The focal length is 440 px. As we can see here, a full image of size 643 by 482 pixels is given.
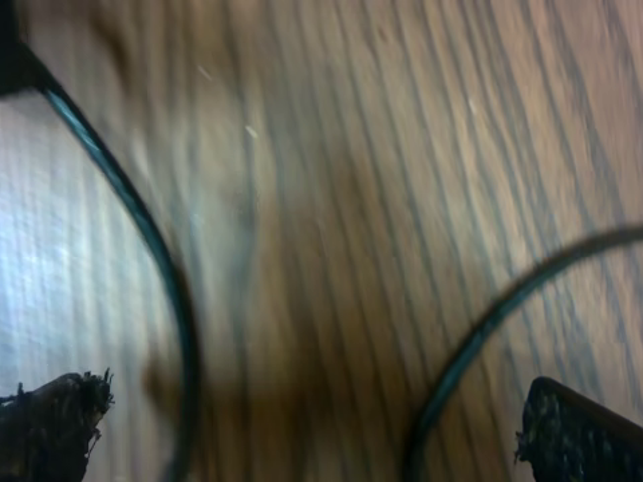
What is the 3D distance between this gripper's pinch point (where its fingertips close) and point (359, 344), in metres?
0.025

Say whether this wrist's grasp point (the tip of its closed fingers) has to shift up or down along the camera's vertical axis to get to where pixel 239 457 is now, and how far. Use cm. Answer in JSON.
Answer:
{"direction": "down", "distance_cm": 2.3}

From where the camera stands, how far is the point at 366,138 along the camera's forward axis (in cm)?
11.5

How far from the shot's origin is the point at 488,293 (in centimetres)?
11.7

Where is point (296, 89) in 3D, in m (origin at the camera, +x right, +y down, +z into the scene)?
(-0.007, -0.040, 0.114)

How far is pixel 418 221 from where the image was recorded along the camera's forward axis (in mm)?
116

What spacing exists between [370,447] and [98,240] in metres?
0.091

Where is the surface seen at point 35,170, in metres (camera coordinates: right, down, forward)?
(-0.075, -0.018, 0.112)

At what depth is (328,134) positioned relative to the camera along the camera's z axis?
0.376ft

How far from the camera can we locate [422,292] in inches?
4.58

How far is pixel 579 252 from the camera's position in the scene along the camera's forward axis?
0.387ft

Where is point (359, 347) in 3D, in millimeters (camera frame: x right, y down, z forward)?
(10, 28, 116)

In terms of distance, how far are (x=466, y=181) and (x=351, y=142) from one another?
0.107ft

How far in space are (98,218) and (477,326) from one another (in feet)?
0.343

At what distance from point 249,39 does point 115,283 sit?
0.240 feet

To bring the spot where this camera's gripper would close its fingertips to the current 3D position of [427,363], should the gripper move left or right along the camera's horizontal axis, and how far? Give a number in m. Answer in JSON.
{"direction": "right", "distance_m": 0.030}

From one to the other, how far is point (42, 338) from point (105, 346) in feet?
0.055

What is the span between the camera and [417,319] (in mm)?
116

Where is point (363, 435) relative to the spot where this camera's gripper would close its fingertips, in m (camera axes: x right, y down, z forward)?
(0.013, 0.018, 0.021)

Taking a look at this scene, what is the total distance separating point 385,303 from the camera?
0.380ft

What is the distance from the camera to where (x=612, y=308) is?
0.119 metres

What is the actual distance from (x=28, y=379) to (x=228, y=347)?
0.053 meters
